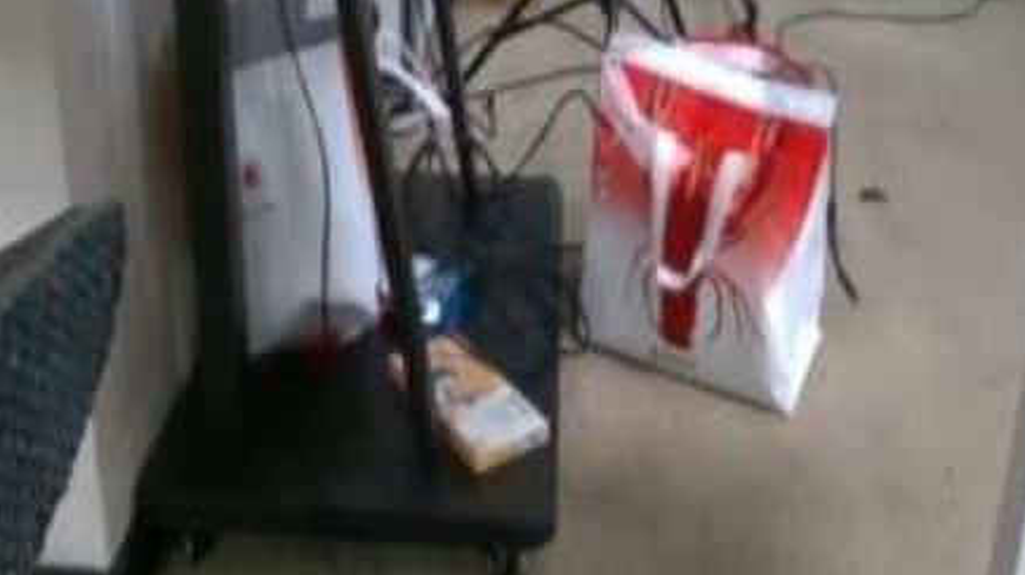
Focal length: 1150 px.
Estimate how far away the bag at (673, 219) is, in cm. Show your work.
Physical span ≈ 28.0 cm
Endpoints: (591, 212), (825, 232)
Span in the image = sqrt((825 - 591)^2 + (232 - 212)^2) = 235 px
Distance from the camera = focal length * physical span / span in the image = 1150 * 28.0 / 235 = 137.0 cm
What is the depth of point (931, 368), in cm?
146.2
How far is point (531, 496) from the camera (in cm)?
112.6
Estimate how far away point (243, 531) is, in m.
1.119
